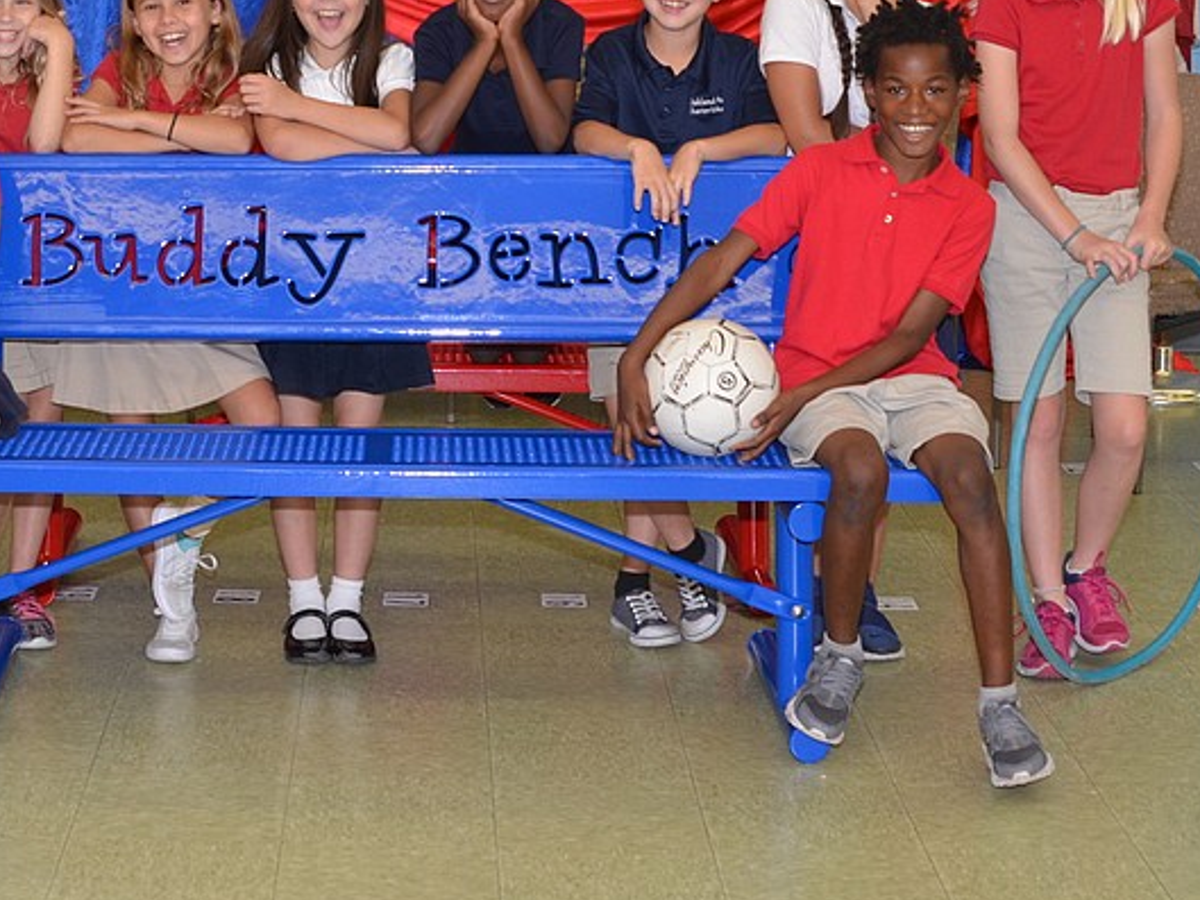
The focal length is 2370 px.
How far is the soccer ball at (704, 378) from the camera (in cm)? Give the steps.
Endpoints: (712, 317), (712, 457)
Physical size: about 22.9 cm
Size in the image = 457 - 317 = 140 px
Distance = focal length * physical size / size in the image = 2370 * 22.9 / 140 = 387.7 cm
